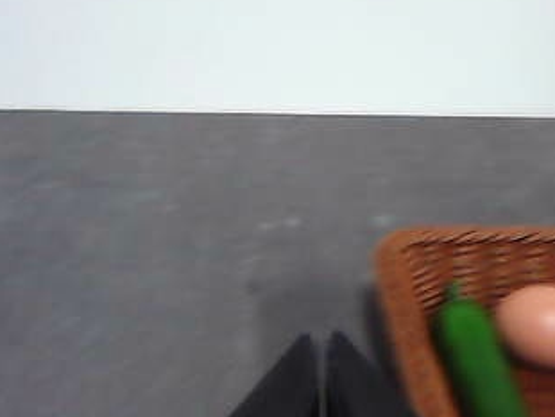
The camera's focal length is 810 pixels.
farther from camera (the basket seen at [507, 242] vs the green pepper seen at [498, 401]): The basket
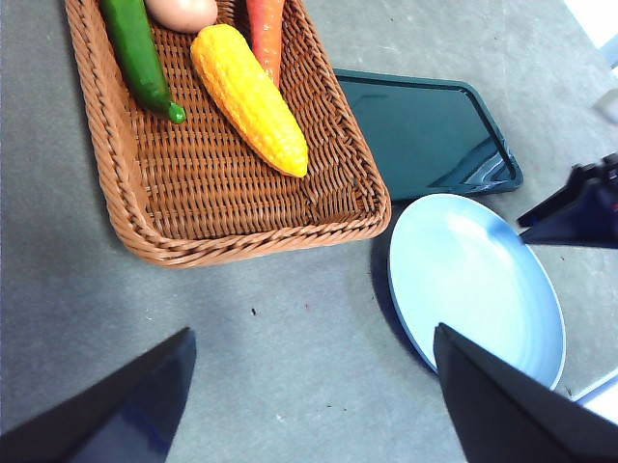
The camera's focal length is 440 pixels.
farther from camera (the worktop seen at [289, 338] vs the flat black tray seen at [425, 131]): The flat black tray
